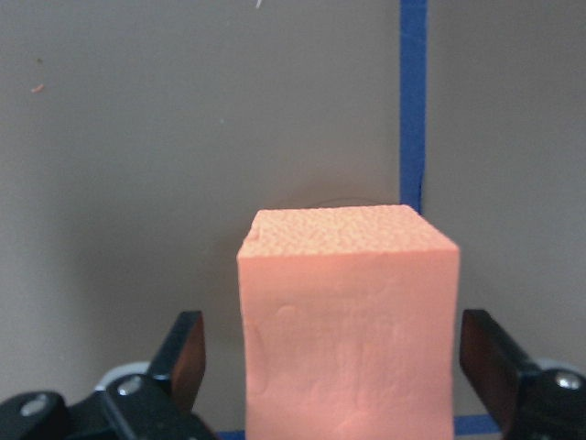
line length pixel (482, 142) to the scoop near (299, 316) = no scoop in view
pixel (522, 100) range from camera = 16.7 centimeters
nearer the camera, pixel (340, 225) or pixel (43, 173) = pixel (340, 225)
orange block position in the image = (348, 321)
